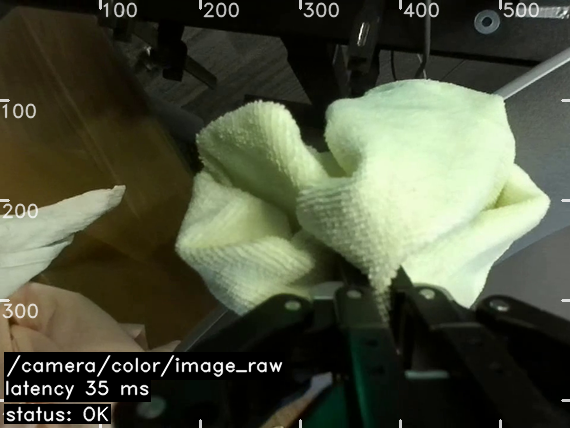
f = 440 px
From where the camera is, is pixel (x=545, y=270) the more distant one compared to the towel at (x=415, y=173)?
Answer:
yes
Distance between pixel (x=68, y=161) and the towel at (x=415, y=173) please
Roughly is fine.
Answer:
about 66 centimeters
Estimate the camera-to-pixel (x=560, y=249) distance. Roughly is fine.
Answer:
about 73 centimeters
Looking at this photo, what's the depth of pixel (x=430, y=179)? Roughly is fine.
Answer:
about 14 centimeters
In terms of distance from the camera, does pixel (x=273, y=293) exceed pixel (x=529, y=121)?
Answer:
no
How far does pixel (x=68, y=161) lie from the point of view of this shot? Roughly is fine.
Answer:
about 68 centimeters
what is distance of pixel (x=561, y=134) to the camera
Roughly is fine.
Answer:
about 29 centimeters
